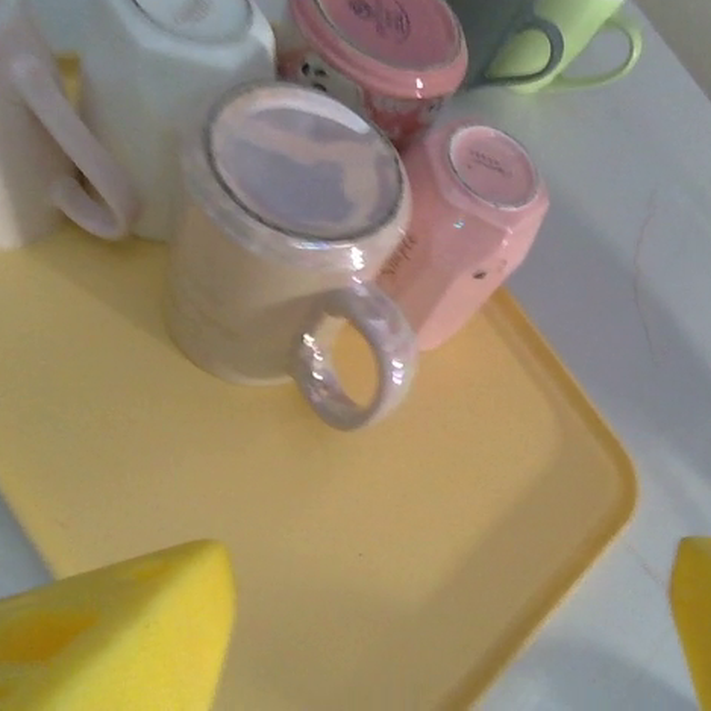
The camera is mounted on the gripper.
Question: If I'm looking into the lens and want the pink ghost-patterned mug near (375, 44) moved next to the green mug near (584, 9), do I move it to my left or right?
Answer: left

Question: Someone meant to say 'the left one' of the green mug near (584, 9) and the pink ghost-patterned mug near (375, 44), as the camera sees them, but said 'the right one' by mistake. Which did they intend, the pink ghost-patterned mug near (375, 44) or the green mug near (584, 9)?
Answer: the pink ghost-patterned mug

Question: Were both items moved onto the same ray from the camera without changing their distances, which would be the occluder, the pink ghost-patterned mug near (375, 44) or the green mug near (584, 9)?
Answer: the pink ghost-patterned mug

